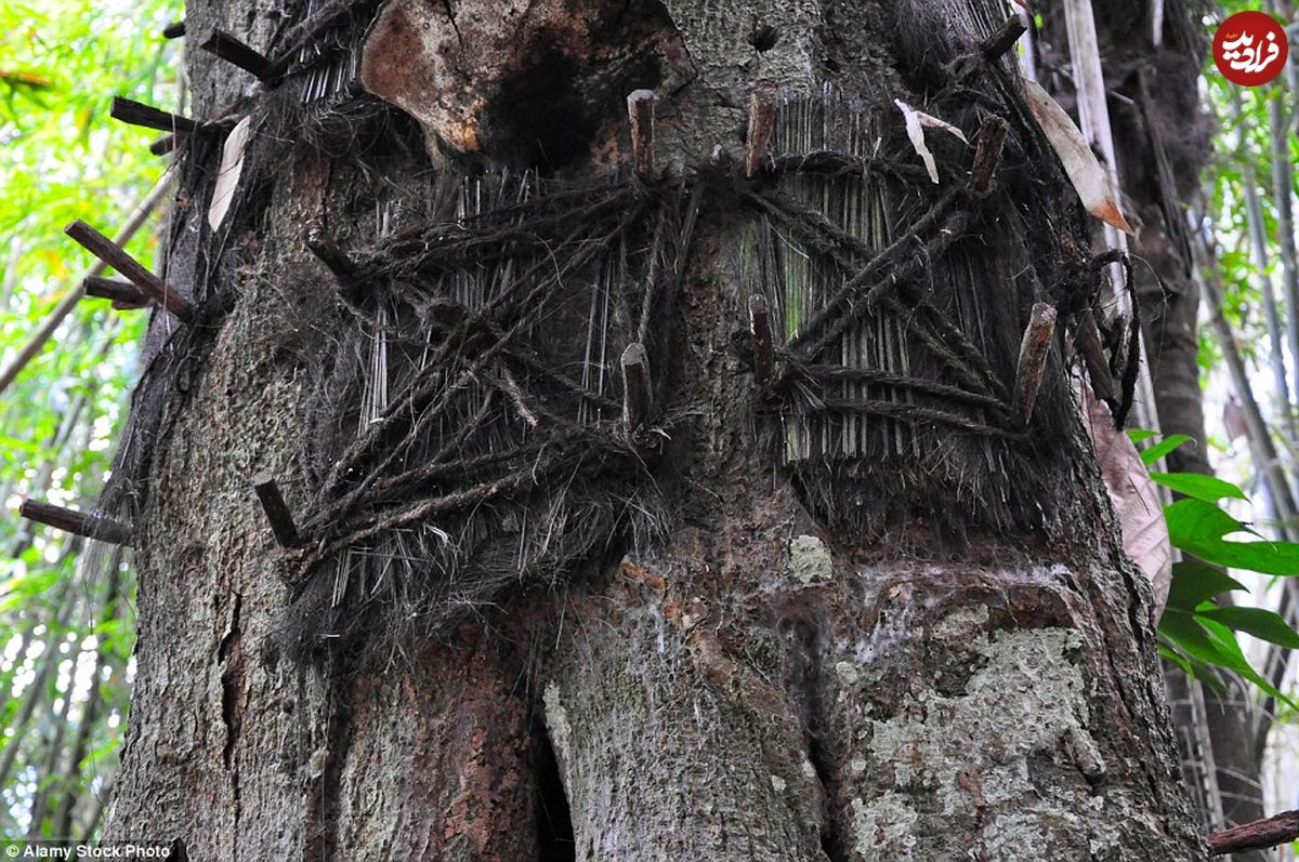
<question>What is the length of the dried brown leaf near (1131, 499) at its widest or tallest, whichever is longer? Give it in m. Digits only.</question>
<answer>0.30</answer>
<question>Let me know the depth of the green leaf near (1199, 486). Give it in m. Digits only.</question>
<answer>2.87</answer>
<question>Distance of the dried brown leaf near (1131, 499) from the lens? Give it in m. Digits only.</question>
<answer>2.44</answer>
